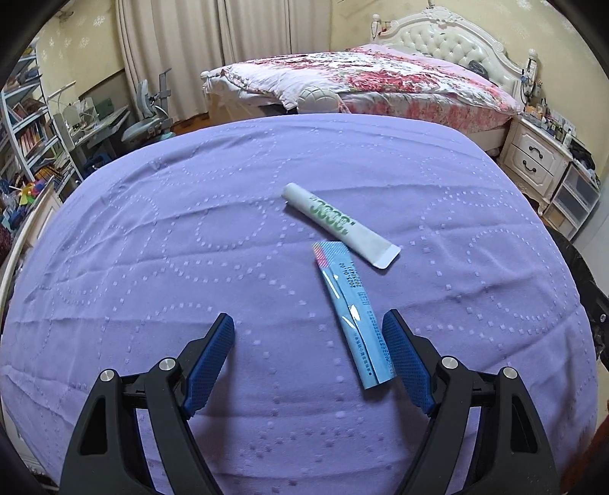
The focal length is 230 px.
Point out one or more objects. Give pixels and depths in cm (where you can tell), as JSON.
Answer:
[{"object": "light-blue sachet", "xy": [352, 316], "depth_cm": 11.4}, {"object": "bookshelf", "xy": [27, 130]}, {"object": "purple cloth-covered table", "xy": [152, 267], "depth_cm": 14.9}]

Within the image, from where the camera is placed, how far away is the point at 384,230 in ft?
0.52

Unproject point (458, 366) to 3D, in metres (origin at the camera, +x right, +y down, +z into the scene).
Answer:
(0.053, 0.039, 0.063)

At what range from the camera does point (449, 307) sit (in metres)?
0.12

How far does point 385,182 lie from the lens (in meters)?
0.19

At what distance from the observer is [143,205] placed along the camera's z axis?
0.20 meters

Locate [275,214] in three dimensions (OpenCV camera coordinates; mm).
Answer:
(-25, -32, 175)

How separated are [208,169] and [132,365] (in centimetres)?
20.5

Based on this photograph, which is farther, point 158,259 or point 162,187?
point 162,187

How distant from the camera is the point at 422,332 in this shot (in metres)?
0.11

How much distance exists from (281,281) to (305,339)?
3.8cm

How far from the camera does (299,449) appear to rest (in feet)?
0.27

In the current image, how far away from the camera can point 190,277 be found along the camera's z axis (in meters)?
0.14

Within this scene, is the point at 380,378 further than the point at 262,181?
No

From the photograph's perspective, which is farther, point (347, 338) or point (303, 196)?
point (303, 196)

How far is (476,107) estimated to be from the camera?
0.70 metres

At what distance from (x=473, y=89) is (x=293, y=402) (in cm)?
146.4
